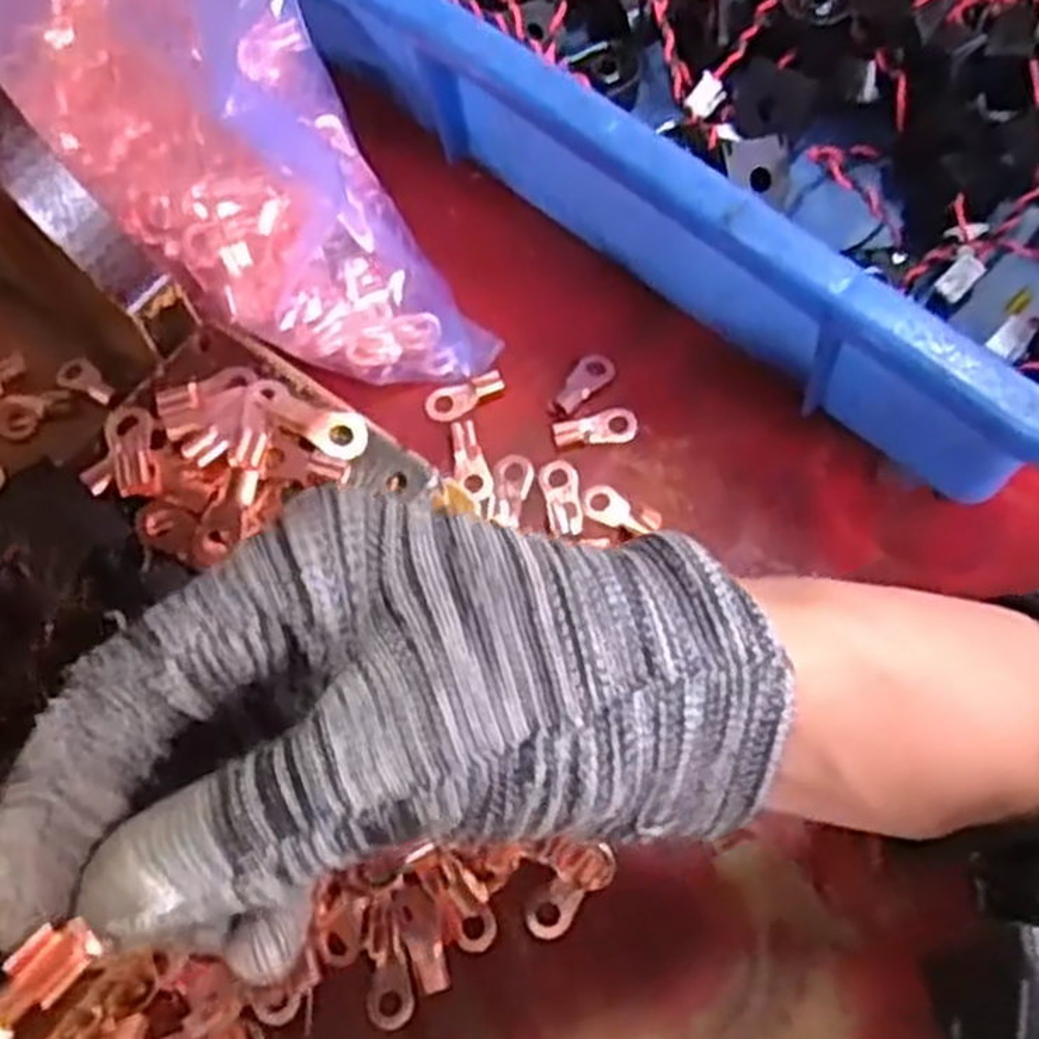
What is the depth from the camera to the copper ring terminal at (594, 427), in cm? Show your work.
Edge pixels: (551, 431), (638, 424)
Real size across the line of sight: about 2.7 cm
Size in the image = sqrt((638 - 551)^2 + (431 - 424)^2) = 87 px
Focal length: about 1110 px
Distance from the camera = focal length * real size / size in the image = 1110 * 2.7 / 87 = 34.4 cm
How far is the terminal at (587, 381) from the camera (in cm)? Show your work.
Edge pixels: (551, 408), (609, 359)
Real size across the line of sight: about 2.4 cm
Size in the image = sqrt((609 - 551)^2 + (408 - 359)^2) = 76 px
Distance from the camera = focal length * real size / size in the image = 1110 * 2.4 / 76 = 35.1 cm
